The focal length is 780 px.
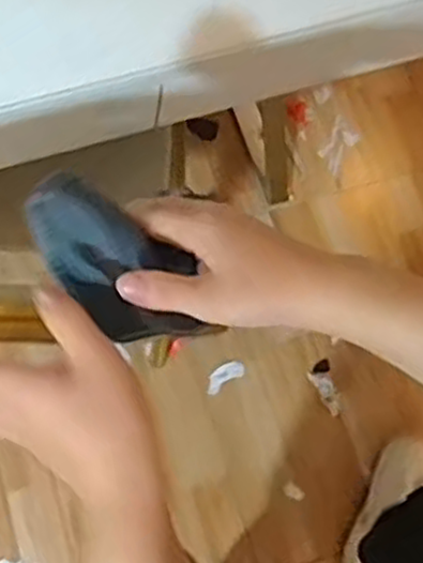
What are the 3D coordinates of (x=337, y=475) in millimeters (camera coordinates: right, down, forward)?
(203, 317, 1377)

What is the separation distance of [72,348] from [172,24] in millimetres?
431

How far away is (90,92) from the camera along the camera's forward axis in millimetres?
734

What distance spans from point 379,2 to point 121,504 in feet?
1.904

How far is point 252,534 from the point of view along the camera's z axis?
4.462ft

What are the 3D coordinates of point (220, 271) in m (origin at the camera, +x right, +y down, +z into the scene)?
(0.004, -0.007, 0.449)

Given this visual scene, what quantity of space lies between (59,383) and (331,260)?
0.166 metres

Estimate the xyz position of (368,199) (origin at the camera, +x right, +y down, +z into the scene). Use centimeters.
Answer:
(28.6, -15.5, 147.2)

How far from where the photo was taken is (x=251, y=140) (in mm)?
1490

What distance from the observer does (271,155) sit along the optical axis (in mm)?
1492

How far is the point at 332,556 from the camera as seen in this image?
1363mm

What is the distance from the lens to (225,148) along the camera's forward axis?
1492mm

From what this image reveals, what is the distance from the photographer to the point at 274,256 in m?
0.452

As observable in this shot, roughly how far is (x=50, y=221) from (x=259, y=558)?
1.022 m

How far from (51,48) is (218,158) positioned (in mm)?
794

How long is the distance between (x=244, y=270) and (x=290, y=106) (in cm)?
109.7

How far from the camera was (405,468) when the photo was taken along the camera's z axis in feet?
4.373

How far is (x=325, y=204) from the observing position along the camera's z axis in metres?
1.473
